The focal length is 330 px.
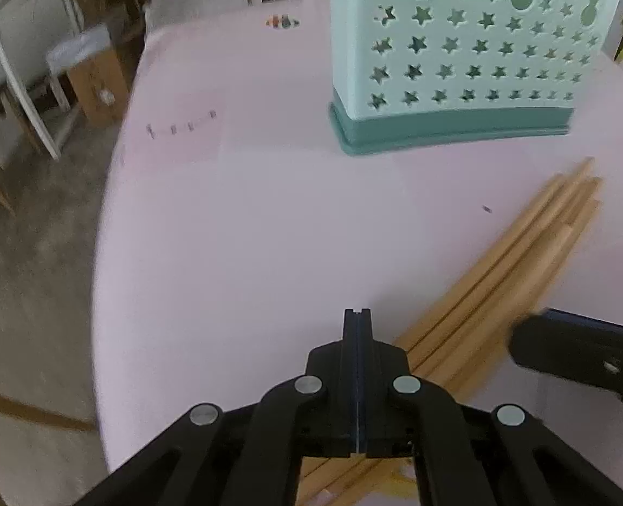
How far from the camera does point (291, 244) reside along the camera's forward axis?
0.490 feet

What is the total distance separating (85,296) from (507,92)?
894mm

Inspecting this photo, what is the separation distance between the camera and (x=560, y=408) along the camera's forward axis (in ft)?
0.322

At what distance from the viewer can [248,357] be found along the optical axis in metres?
0.123

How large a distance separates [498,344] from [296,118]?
0.570 feet

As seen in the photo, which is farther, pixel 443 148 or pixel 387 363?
pixel 443 148

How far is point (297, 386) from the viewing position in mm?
80

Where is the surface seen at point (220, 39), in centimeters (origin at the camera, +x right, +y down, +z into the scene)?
(-10.9, -23.2, 30.4)

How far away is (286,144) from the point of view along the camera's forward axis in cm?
18.7

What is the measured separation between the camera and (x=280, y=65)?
250mm

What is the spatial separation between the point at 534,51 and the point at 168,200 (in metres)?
0.227

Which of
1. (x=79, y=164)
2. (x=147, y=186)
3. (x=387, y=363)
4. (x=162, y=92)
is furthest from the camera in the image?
(x=79, y=164)

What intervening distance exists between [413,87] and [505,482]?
16.4 centimetres

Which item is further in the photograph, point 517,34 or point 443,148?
point 443,148

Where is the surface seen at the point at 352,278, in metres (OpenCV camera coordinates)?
(0.017, 0.011, 0.137)

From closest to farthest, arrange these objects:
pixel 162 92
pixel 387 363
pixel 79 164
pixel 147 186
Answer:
1. pixel 387 363
2. pixel 147 186
3. pixel 162 92
4. pixel 79 164

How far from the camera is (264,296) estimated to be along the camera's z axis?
13.7 cm

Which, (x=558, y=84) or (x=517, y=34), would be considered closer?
(x=517, y=34)

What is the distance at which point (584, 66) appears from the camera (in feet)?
0.466

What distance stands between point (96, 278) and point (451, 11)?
0.729ft

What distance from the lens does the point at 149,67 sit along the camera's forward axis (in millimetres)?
293

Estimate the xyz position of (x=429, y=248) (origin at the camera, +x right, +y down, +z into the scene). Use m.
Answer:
(0.052, -0.002, 0.142)
